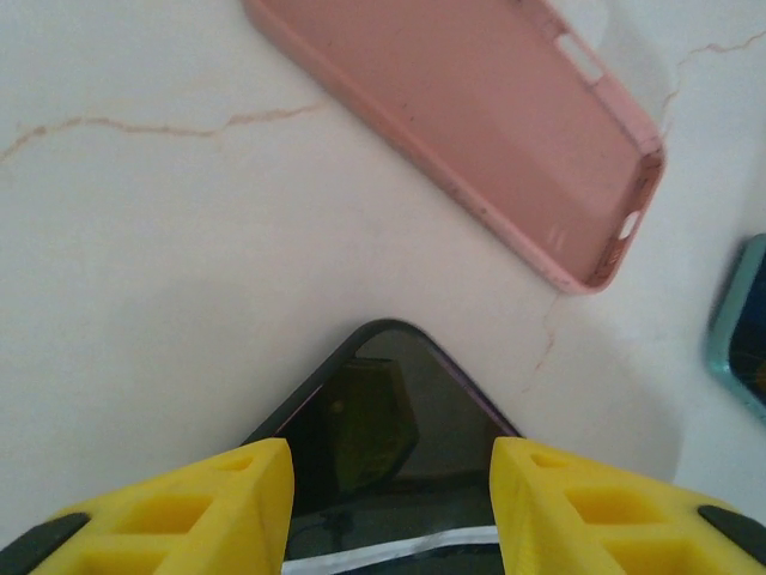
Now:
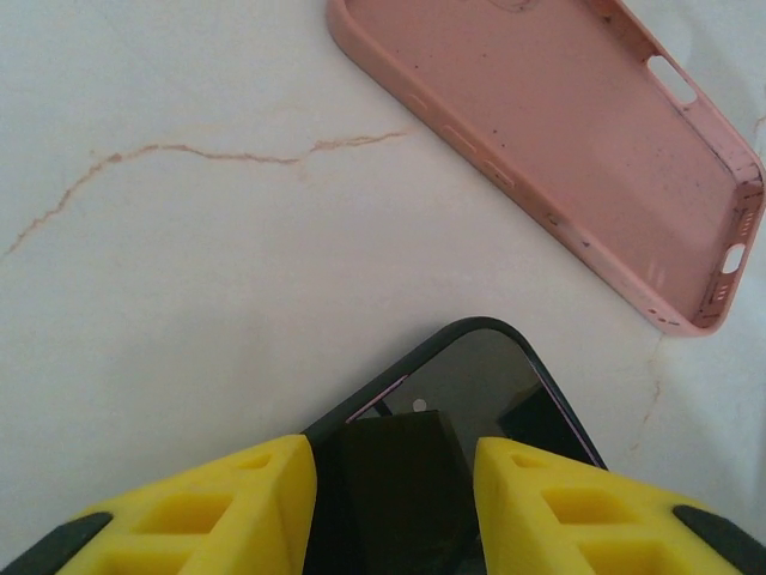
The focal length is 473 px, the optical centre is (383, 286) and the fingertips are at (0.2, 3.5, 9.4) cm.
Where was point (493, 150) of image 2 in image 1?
[398, 126]
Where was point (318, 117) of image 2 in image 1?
[233, 92]
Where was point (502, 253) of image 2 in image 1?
[409, 218]
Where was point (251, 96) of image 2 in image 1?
[169, 73]
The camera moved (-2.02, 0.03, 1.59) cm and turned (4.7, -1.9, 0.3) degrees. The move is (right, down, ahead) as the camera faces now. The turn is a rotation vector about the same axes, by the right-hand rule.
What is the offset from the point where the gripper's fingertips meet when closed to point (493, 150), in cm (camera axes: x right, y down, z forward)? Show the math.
Same point in image 1: (398, 126)
Lens distortion: small
Corrected for the turn = (398, 126) rotated by (-4.7, 1.9, -0.3) degrees = (412, 168)
Shift in x = 412 - 493 = -81 px
Pixels from centre = 412 - 383 = 29 px
Depth = (focal length * move right - pixels from centre * move ahead) / shift = (473 * (-2.02) - 29 * 1.59) / (-81) = (-955.46 - 46.11) / (-81) = -1001.57 / (-81) = 12.4 cm
Right of the camera = (x - centre x) * depth / focal length = (493 - 383) * 12.4 / 473 = 2.9 cm
Down from the camera = (y - centre y) * depth / focal length = (150 - 286) * 12.4 / 473 = -3.6 cm
From the fingertips = (right, down, depth) - fingertips = (2.9, -3.6, 12.4) - (0.2, 3.5, 9.4) = (2.7, -7.1, 3.0) cm
If I closed now, would that point be between the fingertips? no
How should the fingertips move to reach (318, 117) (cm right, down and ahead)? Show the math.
Same point in image 1: (233, 92)
Lens distortion: small
Corrected for the turn = (233, 92) rotated by (-4.7, 1.9, -0.3) degrees = (253, 138)
Shift in x = 253 - 318 = -65 px
Pixels from centre = 253 - 383 = -130 px
Depth = (focal length * move right - pixels from centre * move ahead) / shift = (473 * (-2.02) - (-130) * 1.59) / (-65) = (-955.46 - (-206.7)) / (-65) = -748.76 / (-65) = 11.5 cm
Right of the camera = (x - centre x) * depth / focal length = (318 - 383) * 11.5 / 473 = -1.6 cm
Down from the camera = (y - centre y) * depth / focal length = (117 - 286) * 11.5 / 473 = -4.1 cm
From the fingertips = (right, down, depth) - fingertips = (-1.6, -4.1, 11.5) - (0.2, 3.5, 9.4) = (-1.8, -7.6, 2.1) cm
If I closed now, would that point be between the fingertips? no
